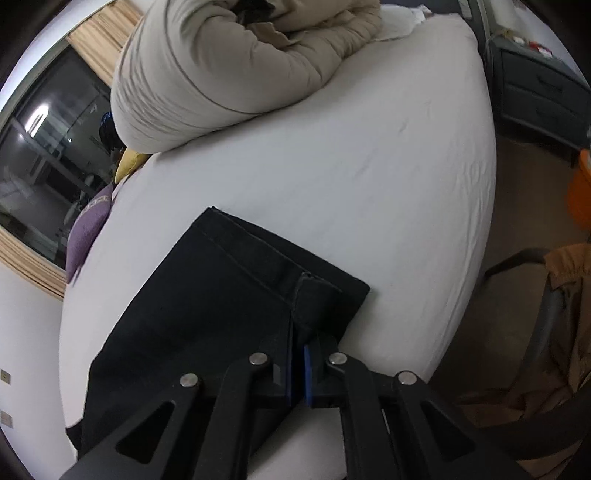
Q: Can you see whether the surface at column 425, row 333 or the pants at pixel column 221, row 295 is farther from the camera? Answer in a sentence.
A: The pants at pixel column 221, row 295 sit farther back.
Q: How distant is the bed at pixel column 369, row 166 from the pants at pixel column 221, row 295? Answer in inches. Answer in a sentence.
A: It's about 5.6 in.
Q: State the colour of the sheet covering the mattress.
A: The sheet covering the mattress is white.
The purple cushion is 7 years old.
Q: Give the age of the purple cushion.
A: The purple cushion is 7 years old.
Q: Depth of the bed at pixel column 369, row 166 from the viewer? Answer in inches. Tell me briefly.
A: Somewhere near 6.1 in.
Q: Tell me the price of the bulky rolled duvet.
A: Can't tell from the photo.
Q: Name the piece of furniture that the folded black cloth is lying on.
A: The bed.
